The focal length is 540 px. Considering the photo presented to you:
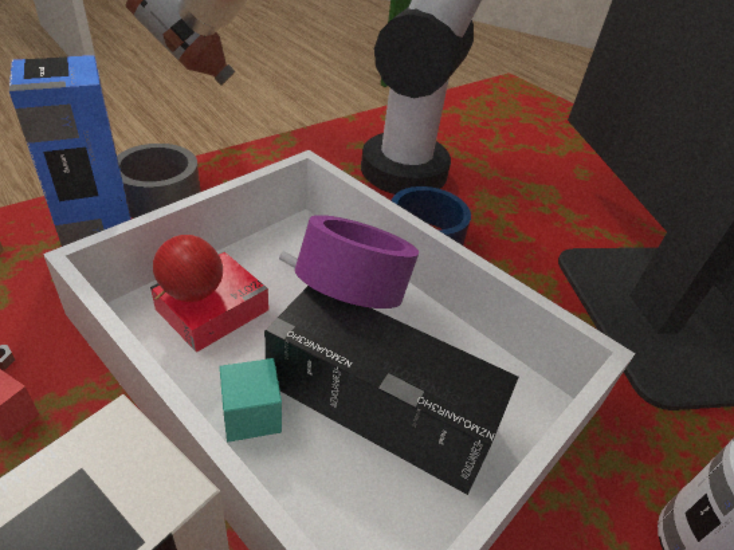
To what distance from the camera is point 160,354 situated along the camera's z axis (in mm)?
483

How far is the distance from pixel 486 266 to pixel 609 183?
396 mm

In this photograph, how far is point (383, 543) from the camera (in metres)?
0.39

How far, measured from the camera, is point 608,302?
586 mm

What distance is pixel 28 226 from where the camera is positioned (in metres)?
0.59

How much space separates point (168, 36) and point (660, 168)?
61.2 centimetres

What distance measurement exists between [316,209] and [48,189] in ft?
0.92

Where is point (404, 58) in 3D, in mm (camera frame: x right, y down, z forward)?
(42, -244, 605)

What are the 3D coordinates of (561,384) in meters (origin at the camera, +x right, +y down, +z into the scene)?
(0.176, 0.099, 0.499)

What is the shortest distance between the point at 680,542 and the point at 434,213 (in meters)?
0.40

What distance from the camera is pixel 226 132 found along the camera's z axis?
2015 mm

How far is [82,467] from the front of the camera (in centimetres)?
20.4

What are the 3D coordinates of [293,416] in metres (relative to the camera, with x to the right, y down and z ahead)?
(-0.061, 0.117, 0.452)

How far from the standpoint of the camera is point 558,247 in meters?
0.67

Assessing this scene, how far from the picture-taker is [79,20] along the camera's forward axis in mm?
2044

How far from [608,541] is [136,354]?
1.216 feet

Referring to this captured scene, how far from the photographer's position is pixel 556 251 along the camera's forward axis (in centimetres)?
66.0

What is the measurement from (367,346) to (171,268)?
0.18m
